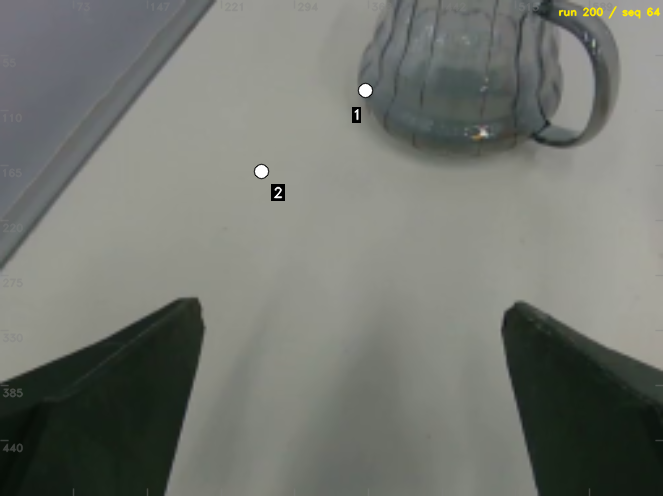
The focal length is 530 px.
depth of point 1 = 11.1 inches.
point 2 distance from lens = 11.2 inches.
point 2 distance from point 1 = 2.8 inches.
